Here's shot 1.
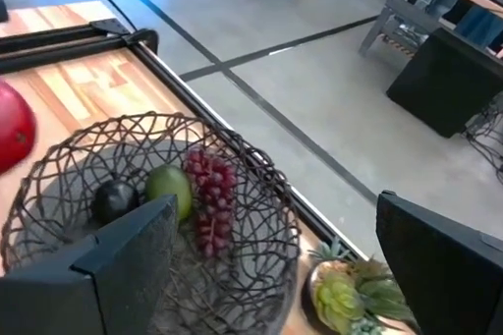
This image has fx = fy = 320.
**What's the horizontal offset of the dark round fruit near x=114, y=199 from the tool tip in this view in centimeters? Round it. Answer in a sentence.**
In the left-right direction, the dark round fruit near x=114, y=199 is displaced from the claw by 18 cm left.

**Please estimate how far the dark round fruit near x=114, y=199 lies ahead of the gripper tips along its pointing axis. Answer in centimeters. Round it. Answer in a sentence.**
For the fingertips to be even with the dark round fruit near x=114, y=199, the arm must advance 25 cm.

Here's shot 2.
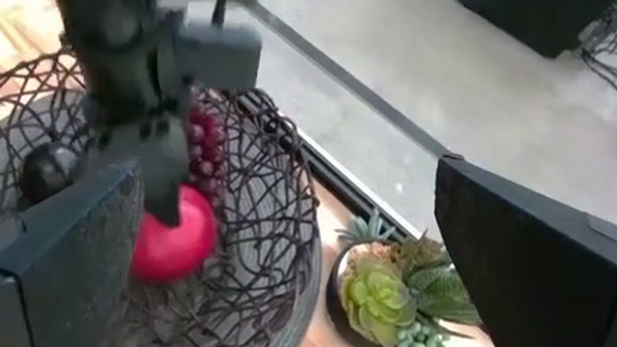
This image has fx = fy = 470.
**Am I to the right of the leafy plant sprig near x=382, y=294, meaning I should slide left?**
Nope

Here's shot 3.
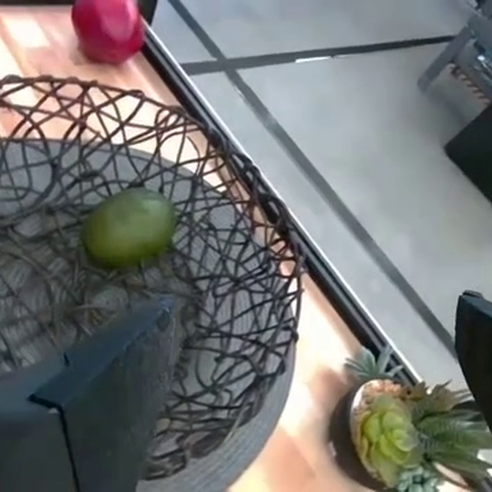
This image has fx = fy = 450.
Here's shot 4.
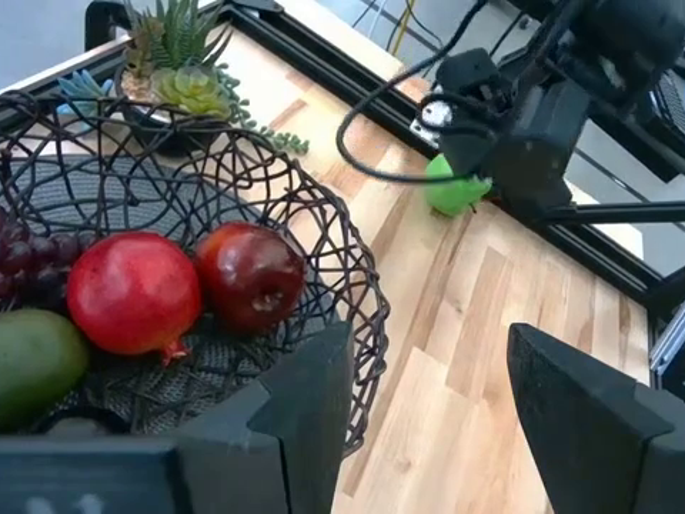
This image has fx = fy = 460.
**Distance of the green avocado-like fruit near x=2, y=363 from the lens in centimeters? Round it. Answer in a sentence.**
From the viewpoint of this photo, the green avocado-like fruit near x=2, y=363 is 25 cm away.

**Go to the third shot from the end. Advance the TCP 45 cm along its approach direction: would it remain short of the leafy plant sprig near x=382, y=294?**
Nope

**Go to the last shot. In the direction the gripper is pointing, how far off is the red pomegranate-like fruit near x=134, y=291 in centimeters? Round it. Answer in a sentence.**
The forward offset of the red pomegranate-like fruit near x=134, y=291 from the gripper's fingertips along the gripper's pointing direction is 17 cm.

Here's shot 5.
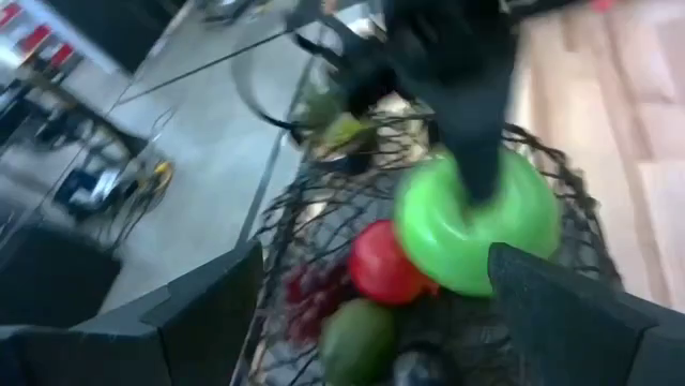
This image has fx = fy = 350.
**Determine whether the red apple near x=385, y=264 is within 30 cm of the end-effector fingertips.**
Yep

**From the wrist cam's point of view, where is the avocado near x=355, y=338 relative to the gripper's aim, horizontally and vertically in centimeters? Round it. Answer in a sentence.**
The alignment correction needed for the avocado near x=355, y=338 in the gripper frame is 0 cm left and 16 cm down.

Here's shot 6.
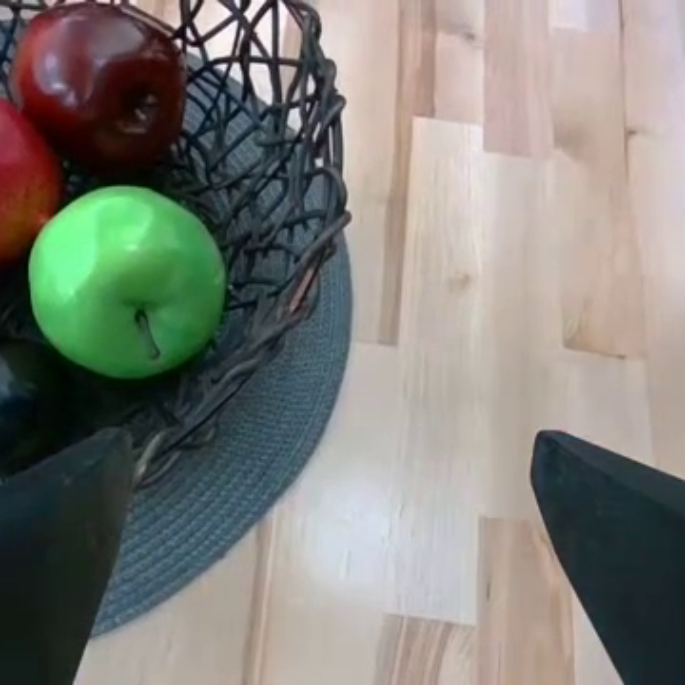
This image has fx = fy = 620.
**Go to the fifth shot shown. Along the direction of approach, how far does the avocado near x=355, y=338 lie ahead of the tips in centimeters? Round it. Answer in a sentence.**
The approach depth from the fingertips to the avocado near x=355, y=338 is about 15 cm.

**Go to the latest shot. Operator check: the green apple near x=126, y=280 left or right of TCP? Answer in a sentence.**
Relative to the end effector, the green apple near x=126, y=280 falls on the left.

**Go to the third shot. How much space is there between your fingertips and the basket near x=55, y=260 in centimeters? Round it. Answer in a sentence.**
The gap between the jaw tips and the basket near x=55, y=260 is about 35 cm.

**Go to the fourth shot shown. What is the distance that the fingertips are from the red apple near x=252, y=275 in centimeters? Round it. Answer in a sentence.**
The red apple near x=252, y=275 lies roughly 25 cm from the fingertips.

